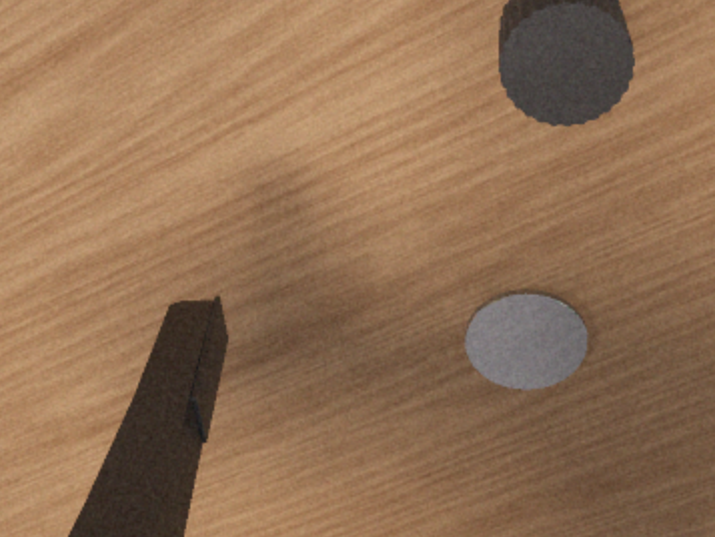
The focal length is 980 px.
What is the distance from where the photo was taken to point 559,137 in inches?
6.64

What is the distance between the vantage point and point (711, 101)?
16.1 centimetres

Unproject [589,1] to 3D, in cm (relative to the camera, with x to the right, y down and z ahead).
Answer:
(3.4, -3.9, 14.1)

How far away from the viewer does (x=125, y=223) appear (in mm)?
191

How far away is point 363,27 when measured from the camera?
0.16 meters

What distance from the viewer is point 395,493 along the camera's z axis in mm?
226

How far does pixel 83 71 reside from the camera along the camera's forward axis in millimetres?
173

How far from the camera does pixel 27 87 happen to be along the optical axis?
0.578 feet

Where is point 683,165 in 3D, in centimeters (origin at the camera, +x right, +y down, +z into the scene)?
(5.8, -1.8, 16.9)

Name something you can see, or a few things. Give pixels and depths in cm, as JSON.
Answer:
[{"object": "cap", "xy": [563, 49], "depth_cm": 14.3}, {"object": "coin", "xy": [525, 339], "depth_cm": 19.3}]

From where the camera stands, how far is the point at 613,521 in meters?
0.22
